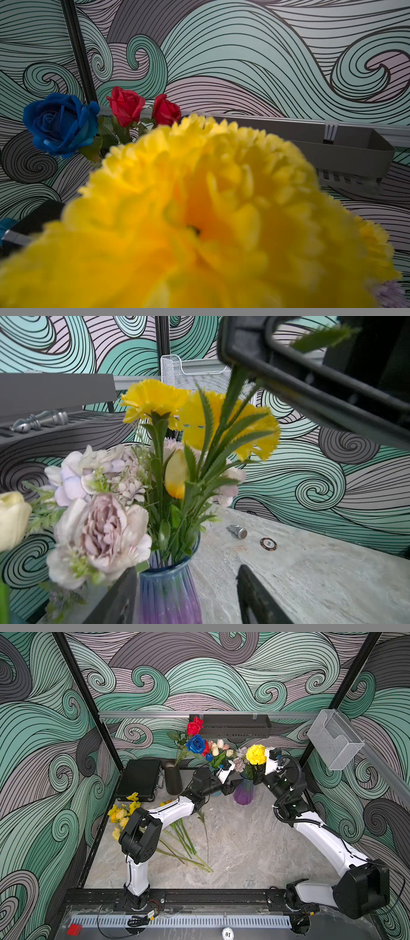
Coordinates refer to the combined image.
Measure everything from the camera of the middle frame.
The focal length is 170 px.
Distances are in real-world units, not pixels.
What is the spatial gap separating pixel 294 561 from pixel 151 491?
43.1 centimetres

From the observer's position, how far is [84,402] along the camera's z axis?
219 millimetres

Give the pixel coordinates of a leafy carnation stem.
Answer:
(235, 383)

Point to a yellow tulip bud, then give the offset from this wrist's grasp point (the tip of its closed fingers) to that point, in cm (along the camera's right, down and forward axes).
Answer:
(176, 476), offset (-1.7, -4.7, 6.7)

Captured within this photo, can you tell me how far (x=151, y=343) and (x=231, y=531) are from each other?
577 mm

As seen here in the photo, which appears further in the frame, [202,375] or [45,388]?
[202,375]

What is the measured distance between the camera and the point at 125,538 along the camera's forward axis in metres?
0.111

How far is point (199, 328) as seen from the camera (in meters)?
0.505

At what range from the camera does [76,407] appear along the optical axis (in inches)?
9.08

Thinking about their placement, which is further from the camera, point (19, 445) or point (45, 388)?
point (19, 445)

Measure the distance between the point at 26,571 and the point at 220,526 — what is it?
0.468 meters

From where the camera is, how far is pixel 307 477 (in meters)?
0.555

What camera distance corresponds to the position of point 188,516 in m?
0.167

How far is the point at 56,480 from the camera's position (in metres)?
0.145

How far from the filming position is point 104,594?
12.9 centimetres

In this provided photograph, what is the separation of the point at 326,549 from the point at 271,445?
498mm

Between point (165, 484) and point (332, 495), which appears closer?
point (165, 484)

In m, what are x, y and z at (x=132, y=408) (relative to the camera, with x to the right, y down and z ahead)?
(-0.065, -0.051, 0.148)

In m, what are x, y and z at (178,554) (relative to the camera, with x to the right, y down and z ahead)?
(-0.029, 0.084, 0.180)
